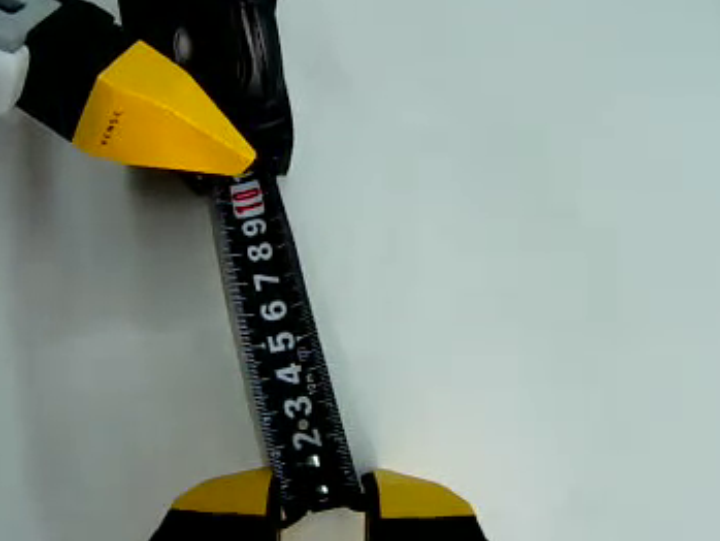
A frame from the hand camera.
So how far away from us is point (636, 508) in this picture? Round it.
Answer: Approximately 13 cm.
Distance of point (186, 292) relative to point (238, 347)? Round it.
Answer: The distance is about 3 cm.
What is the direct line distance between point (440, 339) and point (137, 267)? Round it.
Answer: About 11 cm.
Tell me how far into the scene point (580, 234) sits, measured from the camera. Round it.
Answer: The camera is 16 cm from point (580, 234).
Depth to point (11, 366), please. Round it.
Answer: 13 cm, roughly.
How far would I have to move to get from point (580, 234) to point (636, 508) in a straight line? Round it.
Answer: Best guess: 11 cm.
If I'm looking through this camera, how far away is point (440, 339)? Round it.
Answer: Somewhere near 14 cm.
